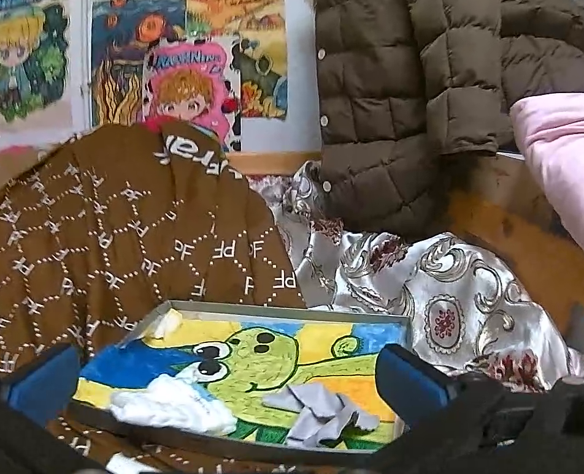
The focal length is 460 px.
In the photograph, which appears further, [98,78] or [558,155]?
[98,78]

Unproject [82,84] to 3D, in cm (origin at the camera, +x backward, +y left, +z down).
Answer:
(-109.9, 55.9, -42.8)

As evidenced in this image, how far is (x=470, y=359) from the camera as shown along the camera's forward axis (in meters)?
0.55

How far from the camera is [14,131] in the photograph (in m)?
1.09

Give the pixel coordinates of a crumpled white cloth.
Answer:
(172, 406)

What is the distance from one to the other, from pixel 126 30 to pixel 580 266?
116.8 centimetres

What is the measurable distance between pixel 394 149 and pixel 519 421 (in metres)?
0.77

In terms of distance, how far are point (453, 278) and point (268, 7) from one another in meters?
0.90

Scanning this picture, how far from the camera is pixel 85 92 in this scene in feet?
3.62

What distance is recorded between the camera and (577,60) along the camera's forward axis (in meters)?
0.79

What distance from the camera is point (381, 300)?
0.78m

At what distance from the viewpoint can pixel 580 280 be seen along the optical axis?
1.692 feet

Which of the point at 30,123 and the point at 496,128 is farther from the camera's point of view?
the point at 30,123

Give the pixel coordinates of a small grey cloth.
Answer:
[316, 413]

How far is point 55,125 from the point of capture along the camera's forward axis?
110.6cm

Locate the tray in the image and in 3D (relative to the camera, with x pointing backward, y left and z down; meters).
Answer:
(392, 329), at (-0.660, -0.153, 0.135)

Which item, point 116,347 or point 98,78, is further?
point 98,78

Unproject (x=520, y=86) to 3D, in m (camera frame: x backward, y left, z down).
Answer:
(-0.747, -0.435, -0.287)

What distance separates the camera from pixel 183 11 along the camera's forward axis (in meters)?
1.11

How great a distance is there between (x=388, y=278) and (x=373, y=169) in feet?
0.67
